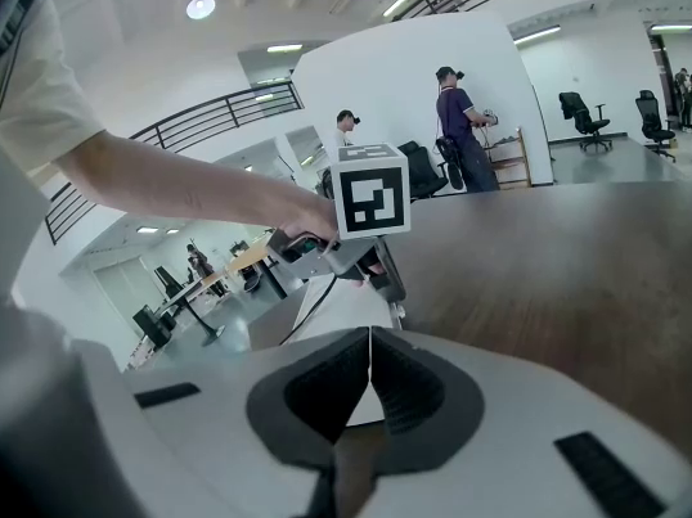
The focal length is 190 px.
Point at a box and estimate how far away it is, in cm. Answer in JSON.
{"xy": [372, 181], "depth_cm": 15.2}
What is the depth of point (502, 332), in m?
0.20
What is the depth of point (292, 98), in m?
3.95
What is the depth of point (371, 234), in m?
0.17
